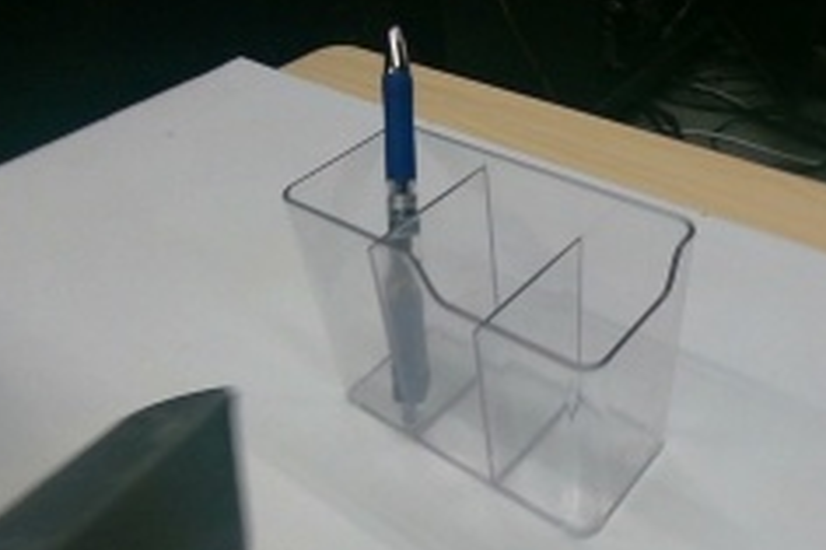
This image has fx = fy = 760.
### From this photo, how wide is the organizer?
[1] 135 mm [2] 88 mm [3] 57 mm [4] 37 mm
1

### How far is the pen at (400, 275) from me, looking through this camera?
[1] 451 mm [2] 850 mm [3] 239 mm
3

